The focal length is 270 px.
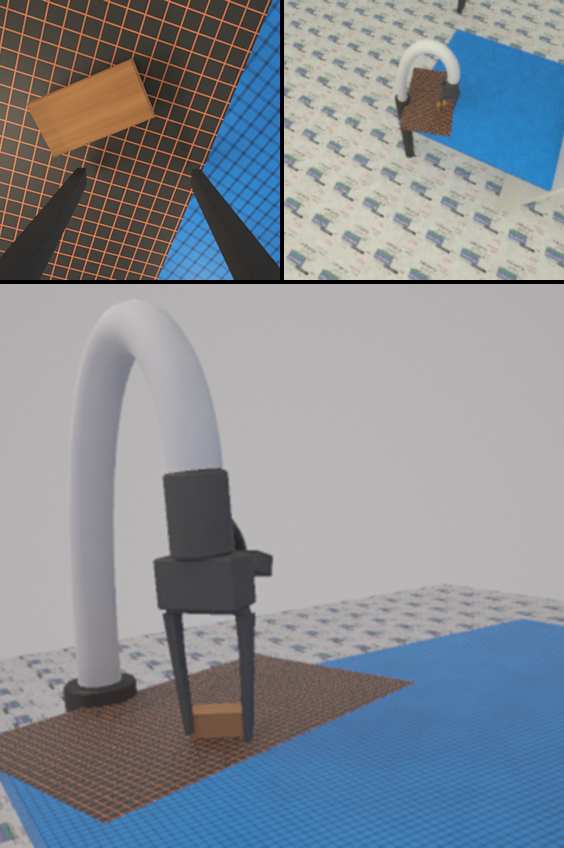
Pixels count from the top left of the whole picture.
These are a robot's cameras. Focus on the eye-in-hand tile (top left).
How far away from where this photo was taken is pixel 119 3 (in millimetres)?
146

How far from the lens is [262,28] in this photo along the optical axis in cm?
15.0

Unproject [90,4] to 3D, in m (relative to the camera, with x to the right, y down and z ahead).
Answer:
(-0.027, -0.073, 0.146)

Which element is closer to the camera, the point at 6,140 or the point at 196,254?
the point at 6,140

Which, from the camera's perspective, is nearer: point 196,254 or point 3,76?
point 3,76

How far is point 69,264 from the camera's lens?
192 mm

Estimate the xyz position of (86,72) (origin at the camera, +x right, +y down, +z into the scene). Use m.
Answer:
(-0.031, -0.039, 0.156)

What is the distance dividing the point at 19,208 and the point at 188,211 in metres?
0.112

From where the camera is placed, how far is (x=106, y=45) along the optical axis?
0.499ft

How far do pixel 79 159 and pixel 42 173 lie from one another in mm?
26

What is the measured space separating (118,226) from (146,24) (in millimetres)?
128

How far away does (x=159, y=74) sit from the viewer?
0.514 feet

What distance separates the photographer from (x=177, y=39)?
0.497 ft

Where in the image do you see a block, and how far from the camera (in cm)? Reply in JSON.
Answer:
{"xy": [92, 108], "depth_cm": 13.5}

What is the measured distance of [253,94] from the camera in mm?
160

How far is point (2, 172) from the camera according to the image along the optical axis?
6.81 inches

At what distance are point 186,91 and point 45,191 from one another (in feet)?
0.358
